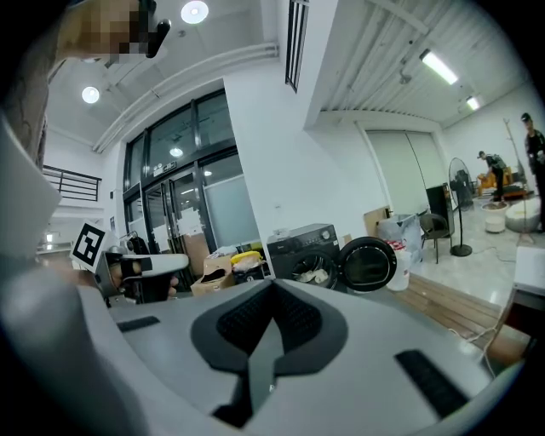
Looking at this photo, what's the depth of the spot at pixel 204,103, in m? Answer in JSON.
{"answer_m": 2.473}

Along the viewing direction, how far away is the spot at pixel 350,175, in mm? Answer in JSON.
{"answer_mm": 1869}

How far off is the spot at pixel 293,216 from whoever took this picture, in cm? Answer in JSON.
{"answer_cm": 188.3}

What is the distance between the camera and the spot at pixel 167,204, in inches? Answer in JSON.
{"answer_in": 88.9}

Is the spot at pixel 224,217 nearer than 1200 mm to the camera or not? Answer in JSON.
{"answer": false}

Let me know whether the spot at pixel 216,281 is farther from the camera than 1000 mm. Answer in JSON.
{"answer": true}

